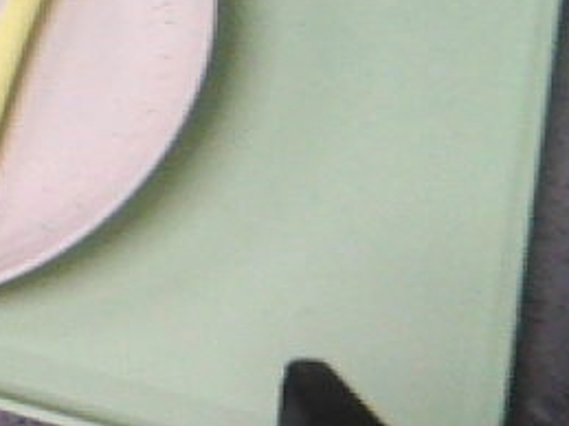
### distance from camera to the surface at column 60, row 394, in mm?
328 mm.

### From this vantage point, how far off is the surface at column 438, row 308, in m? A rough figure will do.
0.33 m.

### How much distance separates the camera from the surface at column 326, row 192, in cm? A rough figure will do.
35 cm.

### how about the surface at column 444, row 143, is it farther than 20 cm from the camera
Yes.

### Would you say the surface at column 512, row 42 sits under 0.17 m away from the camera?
No.

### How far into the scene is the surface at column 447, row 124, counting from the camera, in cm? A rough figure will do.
35 cm.

